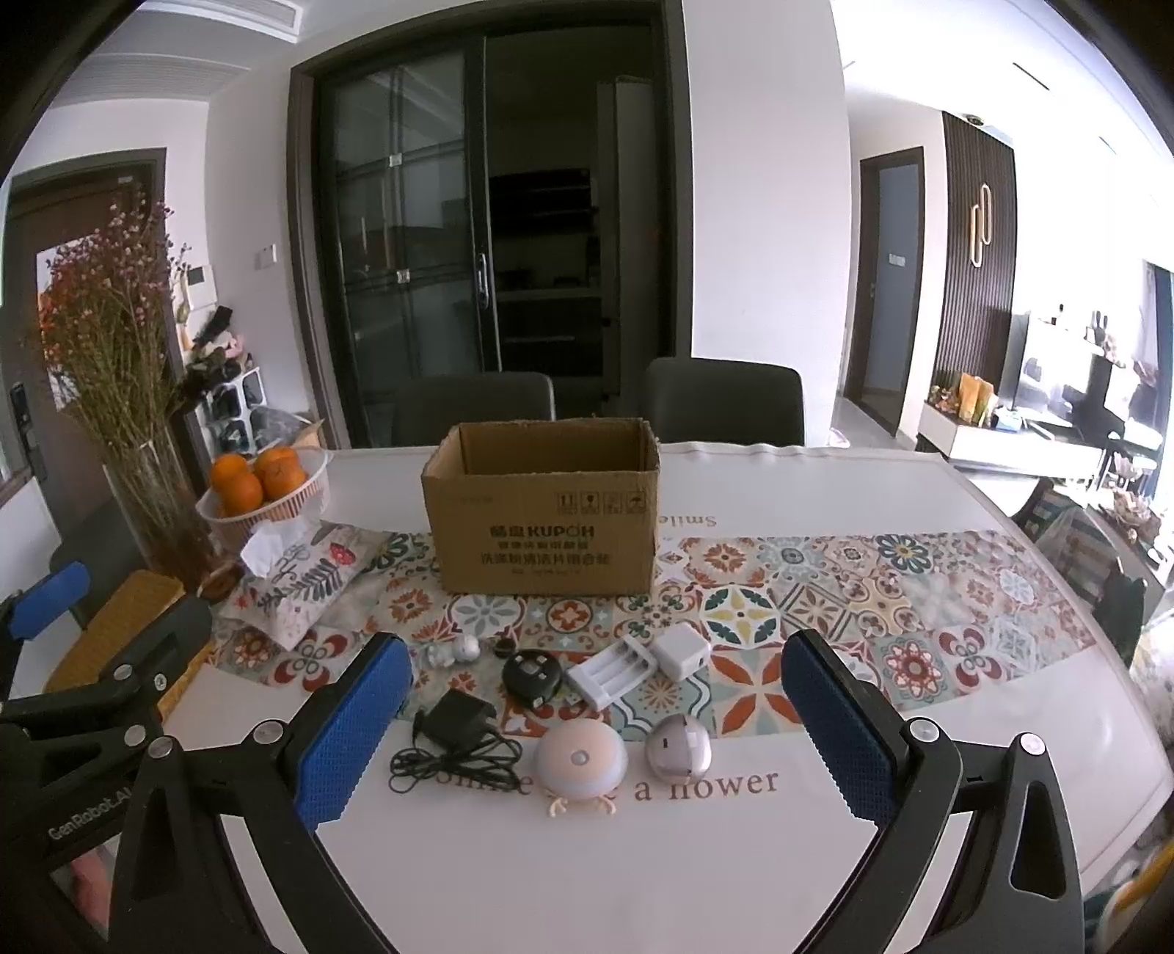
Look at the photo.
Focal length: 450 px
[request] If you need the longer item, which of the open cardboard box at 541,514 or the silver dome should you not choose? Format: JSON
[reply] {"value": "the silver dome"}
[request] Set down on a tray, which would leave more free space on it, the white cube plug or the open cardboard box at 541,514? Format: JSON
[reply] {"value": "the white cube plug"}
